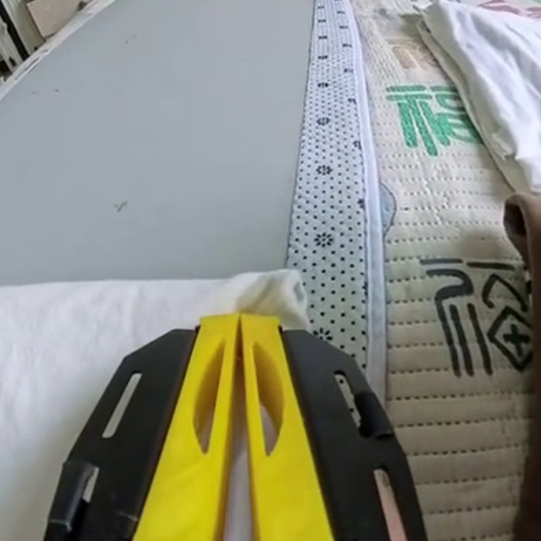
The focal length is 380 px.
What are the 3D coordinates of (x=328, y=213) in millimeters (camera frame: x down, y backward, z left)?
(-42, -285, -43)

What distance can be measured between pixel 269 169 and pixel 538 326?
0.755ft

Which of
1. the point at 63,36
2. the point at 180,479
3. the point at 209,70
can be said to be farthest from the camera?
the point at 63,36

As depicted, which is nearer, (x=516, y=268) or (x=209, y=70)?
(x=516, y=268)

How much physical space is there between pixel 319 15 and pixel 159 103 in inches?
12.77

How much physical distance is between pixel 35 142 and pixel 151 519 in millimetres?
499

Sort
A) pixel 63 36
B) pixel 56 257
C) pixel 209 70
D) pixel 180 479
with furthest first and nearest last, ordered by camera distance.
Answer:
pixel 63 36, pixel 209 70, pixel 56 257, pixel 180 479

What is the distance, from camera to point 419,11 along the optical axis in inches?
21.37

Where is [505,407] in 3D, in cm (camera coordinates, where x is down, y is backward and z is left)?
(7.5, -19.5, -14.0)

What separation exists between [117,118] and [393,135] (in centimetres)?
29.9

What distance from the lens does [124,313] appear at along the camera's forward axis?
203 millimetres

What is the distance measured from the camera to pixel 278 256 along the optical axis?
10.34 inches

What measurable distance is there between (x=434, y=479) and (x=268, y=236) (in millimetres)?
189

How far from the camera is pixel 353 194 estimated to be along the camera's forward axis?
294 millimetres

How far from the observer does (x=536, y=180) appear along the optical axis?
0.266 meters

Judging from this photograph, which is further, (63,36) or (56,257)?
(63,36)

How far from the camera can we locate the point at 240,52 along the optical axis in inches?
18.88

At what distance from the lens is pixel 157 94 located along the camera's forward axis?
0.434 m

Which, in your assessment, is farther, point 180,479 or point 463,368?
point 463,368

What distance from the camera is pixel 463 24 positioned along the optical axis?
0.426 metres

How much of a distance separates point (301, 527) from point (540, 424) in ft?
0.622

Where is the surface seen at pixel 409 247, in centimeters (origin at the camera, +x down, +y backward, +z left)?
(-1.8, -26.7, -9.9)

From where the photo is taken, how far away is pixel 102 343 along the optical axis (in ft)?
0.629
